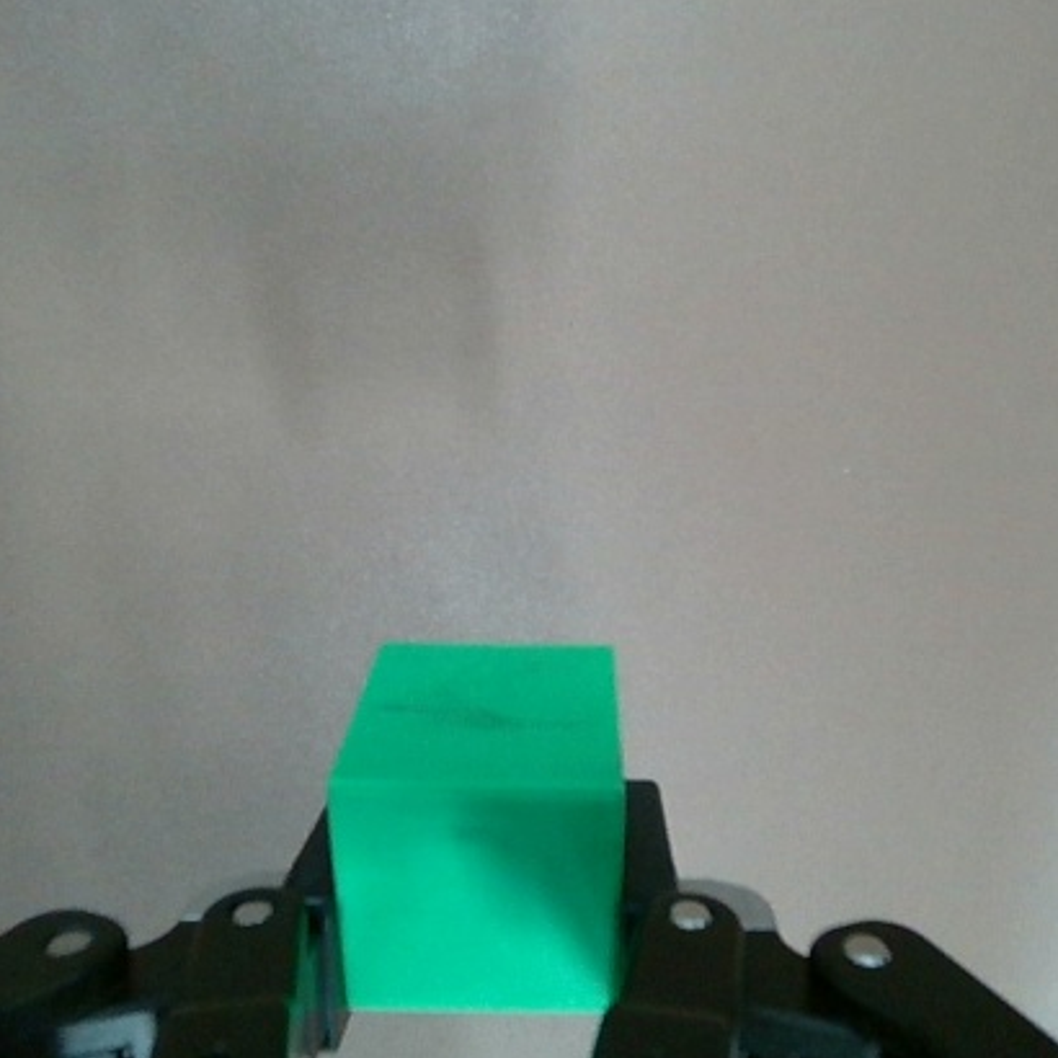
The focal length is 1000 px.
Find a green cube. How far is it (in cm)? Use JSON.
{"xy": [476, 788], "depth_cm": 11.5}
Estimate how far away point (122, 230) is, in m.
0.223
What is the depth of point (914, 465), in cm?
27.7
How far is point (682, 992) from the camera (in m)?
0.098
